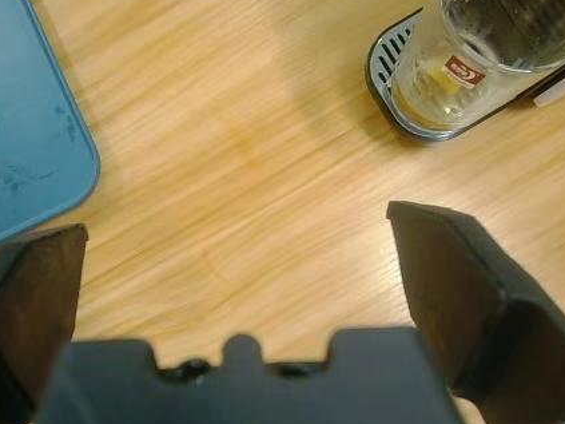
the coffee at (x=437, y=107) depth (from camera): 23.4 cm
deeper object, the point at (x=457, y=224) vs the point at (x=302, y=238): the point at (x=302, y=238)
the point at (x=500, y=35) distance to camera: 24.5 cm
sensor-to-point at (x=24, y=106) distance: 28.3 cm
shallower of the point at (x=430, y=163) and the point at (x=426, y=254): the point at (x=426, y=254)
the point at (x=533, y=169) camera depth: 29.8 cm
